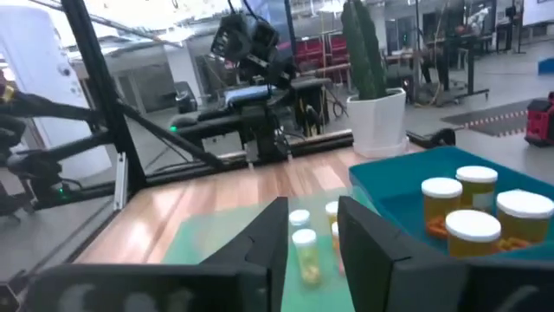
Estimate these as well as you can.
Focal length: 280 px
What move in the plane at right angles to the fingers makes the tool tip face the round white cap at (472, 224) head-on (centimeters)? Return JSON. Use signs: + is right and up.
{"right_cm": 18.4, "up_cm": -10.6}

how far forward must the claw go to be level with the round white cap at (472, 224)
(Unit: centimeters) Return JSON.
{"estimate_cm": 14.3}

